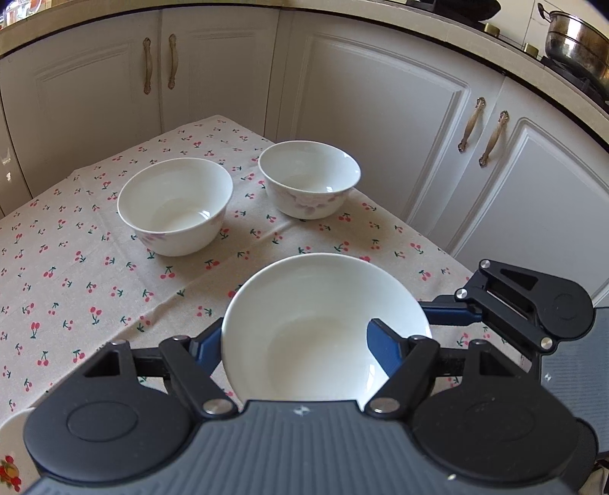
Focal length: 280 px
(1) How far back from the lens is the plain white bowl seen at (324, 312)?
Solution: The distance from the camera to the plain white bowl seen at (324, 312) is 17.1 cm.
(2) Find the depth of the spot at (259, 14).
Solution: The spot at (259, 14) has a depth from the camera of 56.4 cm.
(3) Kindly provide the distance between the spot at (461, 249) and the plain white bowl seen at (324, 312).
Solution: The plain white bowl seen at (324, 312) lies at a distance from the spot at (461, 249) of about 64.0 cm.
